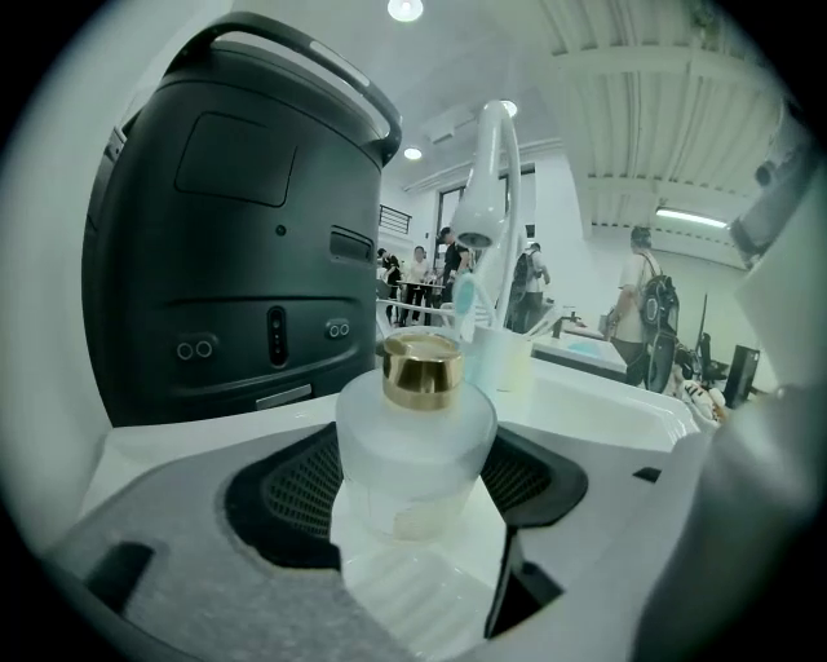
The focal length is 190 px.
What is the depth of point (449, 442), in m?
0.060
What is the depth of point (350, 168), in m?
0.302
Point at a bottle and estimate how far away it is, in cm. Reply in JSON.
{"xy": [418, 431], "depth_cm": 6.1}
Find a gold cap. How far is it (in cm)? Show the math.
Position in the image: (423, 363)
Endpoints: (384, 371), (461, 371)
Size in pixels = 461 - 384 = 77 px
True size: about 2.6 cm
Depth = focal length * true size / size in pixels = 190 * 2.6 / 77 = 6.4 cm
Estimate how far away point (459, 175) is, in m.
4.975
